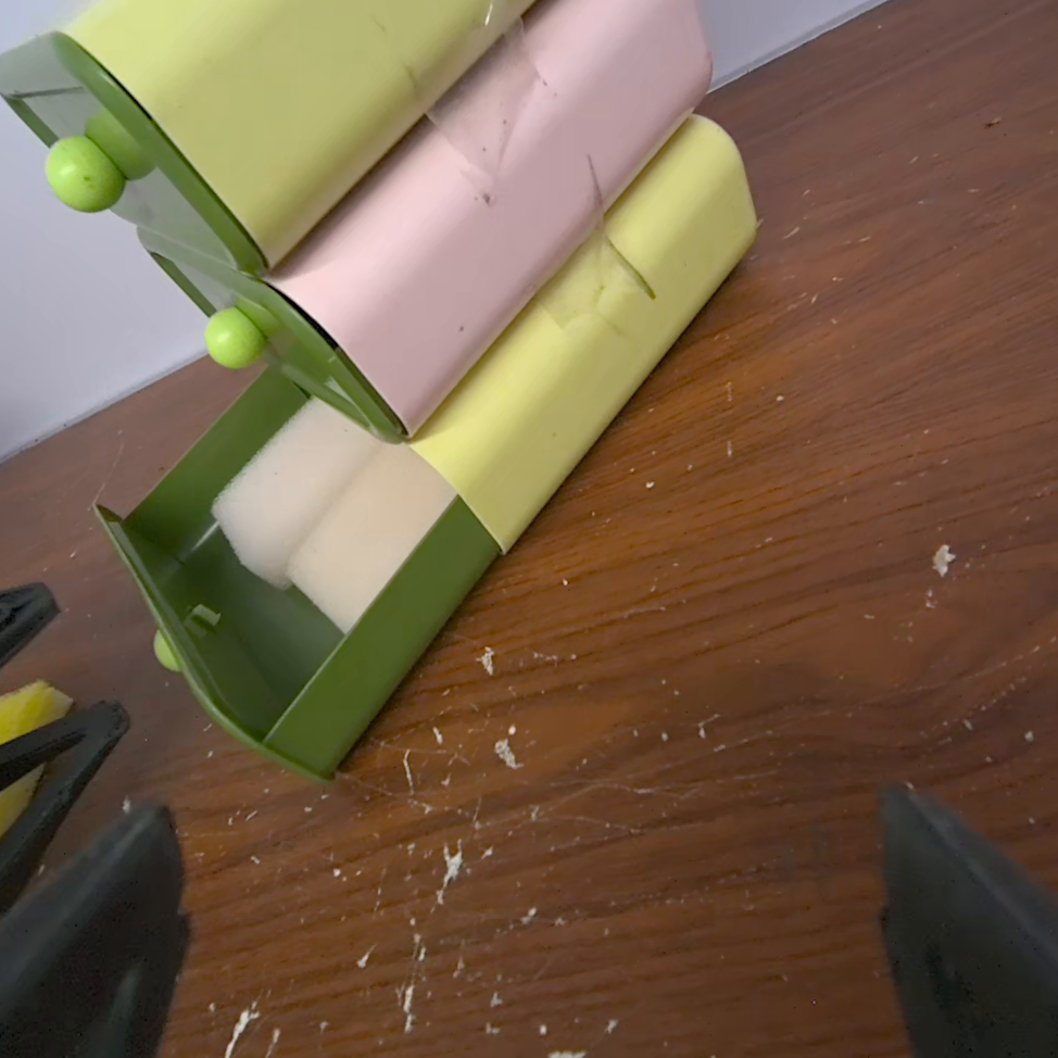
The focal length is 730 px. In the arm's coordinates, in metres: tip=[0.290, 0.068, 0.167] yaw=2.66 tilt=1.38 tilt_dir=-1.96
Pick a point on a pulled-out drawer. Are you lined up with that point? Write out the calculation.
Pulled-out drawer: pixel (334, 675)
Spot straight below the gripper: below the picture
Gap right in the picture ≈ -0.119 m
Gap up in the picture ≈ 0.115 m
Picture right, in the arm's axes = (cos(yaw), sin(yaw)) = (cos(2.66), sin(2.66)) = (-0.886, 0.463)
Picture up, in the arm's axes = (-sin(yaw), cos(yaw)) = (-0.463, -0.886)
Move = gap right × picture right + gap up × picture up = -0.119 × (-0.886, 0.463) + 0.115 × (-0.463, -0.886) = (0.052, -0.157) m
New position = tip + move = (0.290, 0.068) + (0.052, -0.157) = (0.342, -0.089) m
Length of the move = √(0.052² + (-0.157)²) = 0.165 m
Lined up (within 0.02 m)? 0.165 ≥ 0.02, so no
